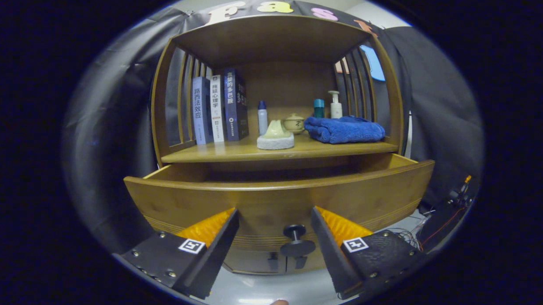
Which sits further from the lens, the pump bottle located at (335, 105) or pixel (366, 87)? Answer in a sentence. Of pixel (366, 87) and the pump bottle located at (335, 105), the one sitting further away is the pump bottle located at (335, 105).
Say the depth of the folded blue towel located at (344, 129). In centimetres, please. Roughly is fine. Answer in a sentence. The camera's distance to the folded blue towel located at (344, 129) comes out to 28 cm.
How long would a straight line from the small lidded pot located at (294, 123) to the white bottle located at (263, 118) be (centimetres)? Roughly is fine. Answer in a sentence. The distance separating the small lidded pot located at (294, 123) and the white bottle located at (263, 118) is roughly 11 cm.
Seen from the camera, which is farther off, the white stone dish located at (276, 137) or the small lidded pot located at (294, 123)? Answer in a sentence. In this photo, of the white stone dish located at (276, 137) and the small lidded pot located at (294, 123), the more distant one is the small lidded pot.
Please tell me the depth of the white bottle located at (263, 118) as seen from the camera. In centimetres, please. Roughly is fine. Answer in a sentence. Looking through the camera, the white bottle located at (263, 118) is about 48 cm away.
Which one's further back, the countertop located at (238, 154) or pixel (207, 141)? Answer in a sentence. Comparing the countertop located at (238, 154) with pixel (207, 141), the object at greater depth is pixel (207, 141).
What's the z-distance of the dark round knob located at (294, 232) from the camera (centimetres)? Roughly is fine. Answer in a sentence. The dark round knob located at (294, 232) has a depth from the camera of 14 cm.
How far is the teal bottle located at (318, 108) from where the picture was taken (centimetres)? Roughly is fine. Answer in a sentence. Seen from the camera, the teal bottle located at (318, 108) lies at a depth of 48 cm.
